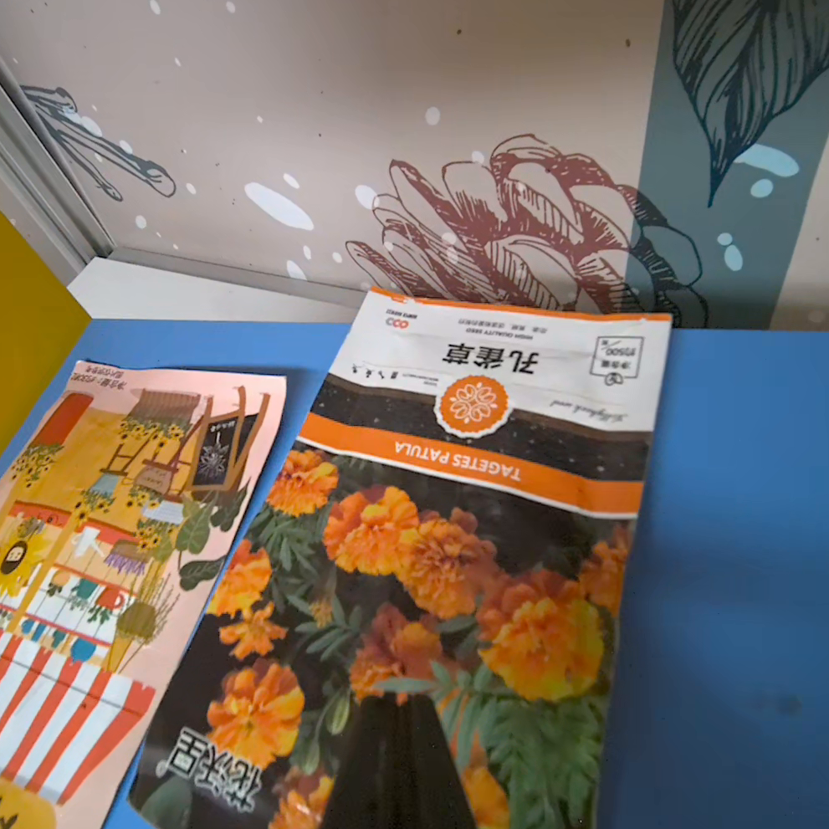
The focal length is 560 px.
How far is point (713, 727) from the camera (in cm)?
12.5
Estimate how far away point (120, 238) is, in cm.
60.4
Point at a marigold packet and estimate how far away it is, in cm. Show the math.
Location: (428, 561)
Endpoints: (225, 573), (617, 629)
Apparent span = √((617 − 225)² + (629 − 573)²) = 396 px
Actual span ≈ 11.1 cm
Distance = focal length × actual span / apparent span = 560 × 11.1 / 396 = 15.7 cm
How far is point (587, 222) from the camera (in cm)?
36.3
